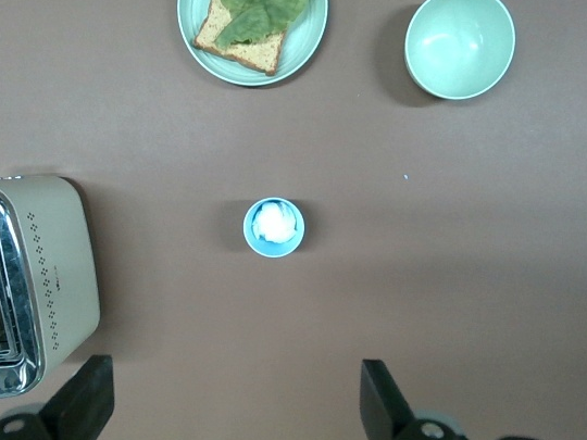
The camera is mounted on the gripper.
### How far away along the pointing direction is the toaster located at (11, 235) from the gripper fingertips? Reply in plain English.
Depth-wise, along the approach, the toaster located at (11, 235) lies in front of the fingers by 29.5 cm.

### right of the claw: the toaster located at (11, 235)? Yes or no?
no

